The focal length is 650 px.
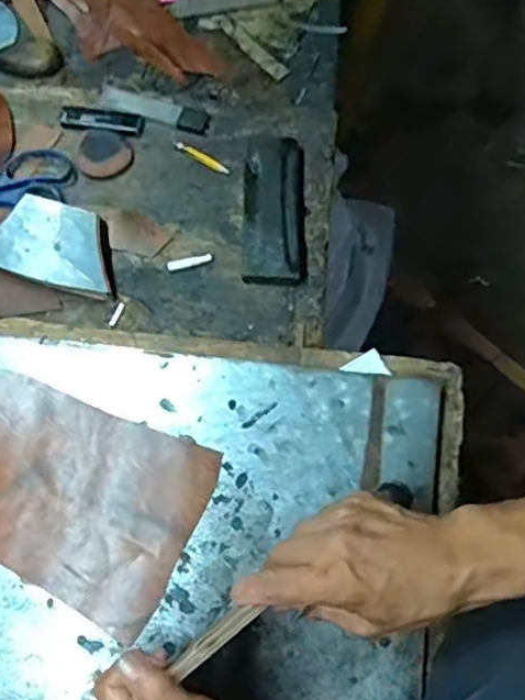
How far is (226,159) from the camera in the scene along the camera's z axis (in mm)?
650

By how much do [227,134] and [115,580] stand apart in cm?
43.5

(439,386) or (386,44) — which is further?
(386,44)

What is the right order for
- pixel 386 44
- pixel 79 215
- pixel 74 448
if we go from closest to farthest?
pixel 74 448, pixel 79 215, pixel 386 44

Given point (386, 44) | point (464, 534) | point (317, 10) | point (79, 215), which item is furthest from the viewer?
point (386, 44)

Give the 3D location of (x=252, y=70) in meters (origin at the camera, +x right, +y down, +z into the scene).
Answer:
(-0.015, -0.290, 0.714)

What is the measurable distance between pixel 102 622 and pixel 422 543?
251 millimetres

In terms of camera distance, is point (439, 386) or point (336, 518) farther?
point (439, 386)

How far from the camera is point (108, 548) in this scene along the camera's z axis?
0.495m

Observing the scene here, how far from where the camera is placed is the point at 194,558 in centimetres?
49.2

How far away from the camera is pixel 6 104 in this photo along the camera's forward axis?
65.0 centimetres

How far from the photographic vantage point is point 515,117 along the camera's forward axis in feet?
5.244

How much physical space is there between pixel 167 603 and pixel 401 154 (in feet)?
4.615

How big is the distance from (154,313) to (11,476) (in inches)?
7.52

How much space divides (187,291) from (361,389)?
18.4cm

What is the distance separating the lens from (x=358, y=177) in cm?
165.8

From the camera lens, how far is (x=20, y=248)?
1.889 feet

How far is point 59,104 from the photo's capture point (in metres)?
0.662

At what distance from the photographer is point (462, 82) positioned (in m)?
1.670

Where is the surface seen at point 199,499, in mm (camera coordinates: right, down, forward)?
(-52, 122, 511)

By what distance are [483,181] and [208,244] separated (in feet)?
3.998

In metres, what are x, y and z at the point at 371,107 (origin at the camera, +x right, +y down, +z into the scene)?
(0.249, -0.567, 1.637)
